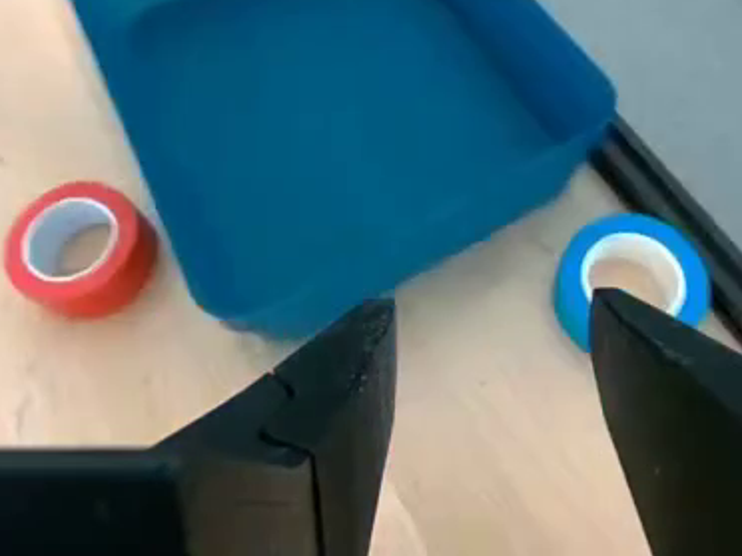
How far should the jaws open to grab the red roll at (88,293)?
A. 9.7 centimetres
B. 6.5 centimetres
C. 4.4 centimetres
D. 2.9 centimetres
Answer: B
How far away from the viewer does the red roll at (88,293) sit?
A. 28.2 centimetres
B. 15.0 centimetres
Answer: A
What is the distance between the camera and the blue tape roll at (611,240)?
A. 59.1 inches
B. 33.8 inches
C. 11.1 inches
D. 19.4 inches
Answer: C
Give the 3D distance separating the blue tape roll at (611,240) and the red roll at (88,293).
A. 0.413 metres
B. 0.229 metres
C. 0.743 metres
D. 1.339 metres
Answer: B
